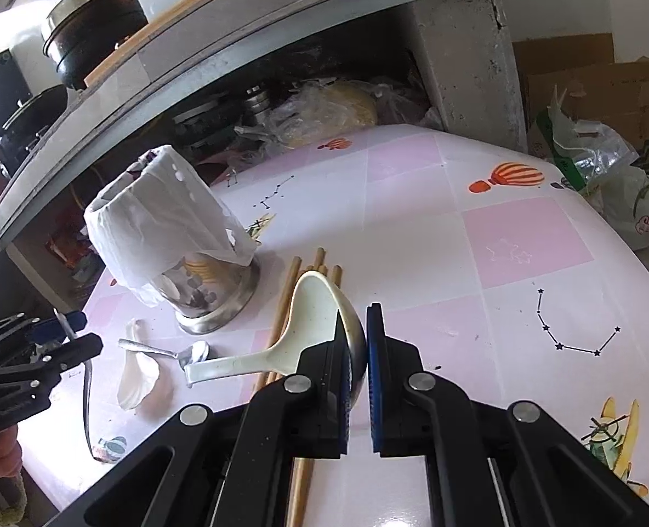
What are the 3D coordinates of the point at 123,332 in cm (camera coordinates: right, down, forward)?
(-28.2, 10.1, 40.4)

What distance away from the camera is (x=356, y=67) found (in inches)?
32.06

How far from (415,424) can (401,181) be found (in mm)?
346

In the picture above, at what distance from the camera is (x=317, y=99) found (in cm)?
54.4

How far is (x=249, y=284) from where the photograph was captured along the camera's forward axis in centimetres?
35.2

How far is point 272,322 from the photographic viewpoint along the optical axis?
30.6 cm

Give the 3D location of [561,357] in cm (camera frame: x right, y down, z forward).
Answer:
(14.8, 6.4, 17.0)

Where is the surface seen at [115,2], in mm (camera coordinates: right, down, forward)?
(-497, -566, 476)

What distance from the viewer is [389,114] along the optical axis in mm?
600

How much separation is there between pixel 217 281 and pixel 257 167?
0.31m

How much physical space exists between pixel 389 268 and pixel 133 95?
45.1 cm

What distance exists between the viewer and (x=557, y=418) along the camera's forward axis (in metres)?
0.15

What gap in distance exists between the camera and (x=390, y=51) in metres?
0.76

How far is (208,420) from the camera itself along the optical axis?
66 millimetres

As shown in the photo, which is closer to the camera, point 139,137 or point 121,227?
point 121,227

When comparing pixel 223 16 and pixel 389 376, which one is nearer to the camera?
pixel 389 376

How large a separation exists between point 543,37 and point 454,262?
0.96 metres

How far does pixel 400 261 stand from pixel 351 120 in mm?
361

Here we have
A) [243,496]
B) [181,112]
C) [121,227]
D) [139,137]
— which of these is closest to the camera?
[243,496]

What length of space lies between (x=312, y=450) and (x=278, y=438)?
1.1 centimetres

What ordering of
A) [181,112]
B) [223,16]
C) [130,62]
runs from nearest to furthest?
[223,16], [130,62], [181,112]

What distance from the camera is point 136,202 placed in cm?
24.7

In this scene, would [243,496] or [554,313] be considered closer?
[243,496]
